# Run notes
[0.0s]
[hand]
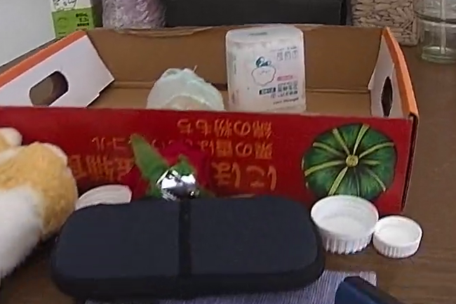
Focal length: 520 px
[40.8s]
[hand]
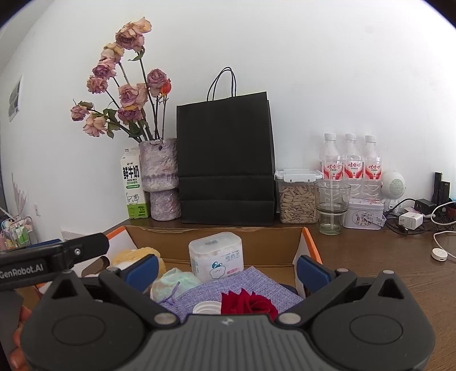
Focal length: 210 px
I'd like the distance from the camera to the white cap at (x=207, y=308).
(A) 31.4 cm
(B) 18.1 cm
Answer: B
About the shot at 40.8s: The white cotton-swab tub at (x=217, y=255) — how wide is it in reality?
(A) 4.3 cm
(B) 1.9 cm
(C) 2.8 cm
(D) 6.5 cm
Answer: D
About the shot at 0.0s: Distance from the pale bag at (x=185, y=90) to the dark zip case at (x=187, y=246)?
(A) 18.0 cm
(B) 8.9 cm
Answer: A
